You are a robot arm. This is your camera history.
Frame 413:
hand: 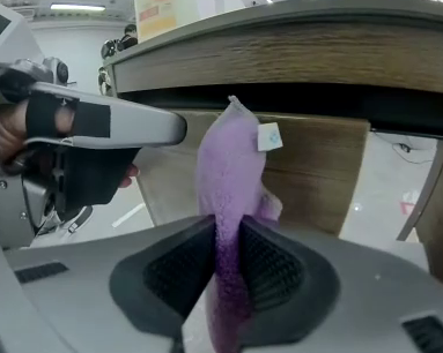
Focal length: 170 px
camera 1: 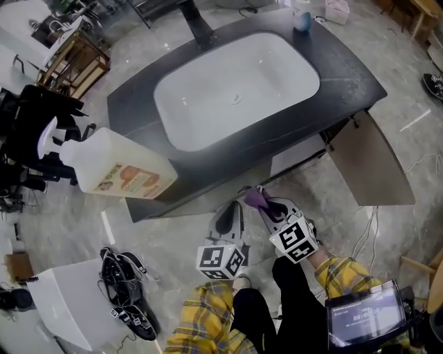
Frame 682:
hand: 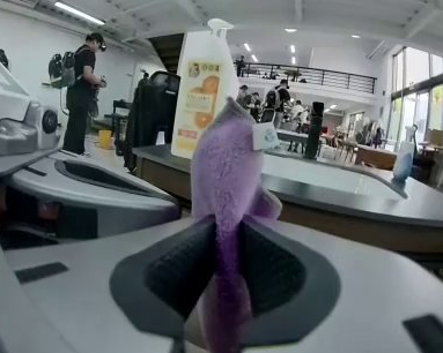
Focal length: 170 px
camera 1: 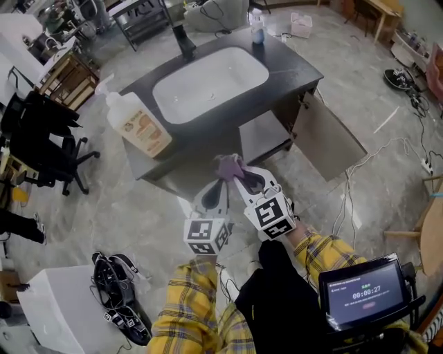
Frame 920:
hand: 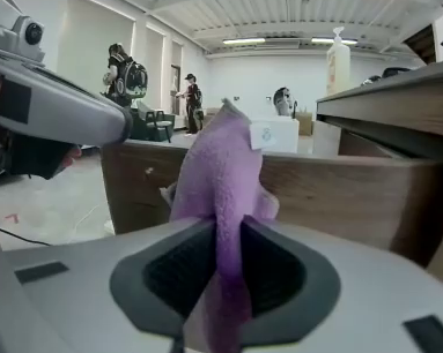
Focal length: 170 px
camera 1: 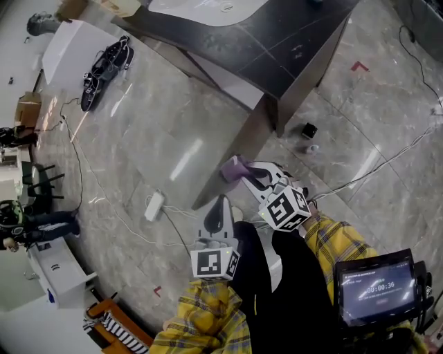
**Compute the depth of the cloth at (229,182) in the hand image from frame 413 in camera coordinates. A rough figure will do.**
Around 11 centimeters.

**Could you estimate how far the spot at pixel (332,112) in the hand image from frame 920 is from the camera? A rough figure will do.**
About 48 centimeters.

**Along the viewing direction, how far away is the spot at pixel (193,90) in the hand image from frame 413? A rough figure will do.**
Approximately 19 centimeters.

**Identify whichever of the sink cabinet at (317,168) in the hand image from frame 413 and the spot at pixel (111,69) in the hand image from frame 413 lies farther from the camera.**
The spot at pixel (111,69) in the hand image from frame 413 is the farther one.

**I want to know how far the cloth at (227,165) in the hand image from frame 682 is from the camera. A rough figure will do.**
I'd say 11 centimeters.

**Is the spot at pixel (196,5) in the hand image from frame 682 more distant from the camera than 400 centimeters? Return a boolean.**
False

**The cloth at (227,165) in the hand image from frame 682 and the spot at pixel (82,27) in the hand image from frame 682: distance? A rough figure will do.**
Roughly 545 centimeters.

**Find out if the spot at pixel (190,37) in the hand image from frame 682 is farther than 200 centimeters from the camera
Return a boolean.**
True

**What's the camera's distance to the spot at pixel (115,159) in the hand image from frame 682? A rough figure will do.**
About 240 centimeters from the camera.

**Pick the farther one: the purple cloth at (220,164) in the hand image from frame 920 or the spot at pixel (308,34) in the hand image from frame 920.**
It would be the spot at pixel (308,34) in the hand image from frame 920.

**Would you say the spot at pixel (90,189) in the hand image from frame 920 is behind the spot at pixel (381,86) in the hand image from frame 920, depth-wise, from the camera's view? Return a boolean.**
True

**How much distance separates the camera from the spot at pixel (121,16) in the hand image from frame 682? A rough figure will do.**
Depth: 248 centimeters.

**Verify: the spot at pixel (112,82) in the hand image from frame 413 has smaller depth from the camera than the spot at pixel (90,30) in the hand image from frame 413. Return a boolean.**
True

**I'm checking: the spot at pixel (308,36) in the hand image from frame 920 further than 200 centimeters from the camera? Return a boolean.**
True

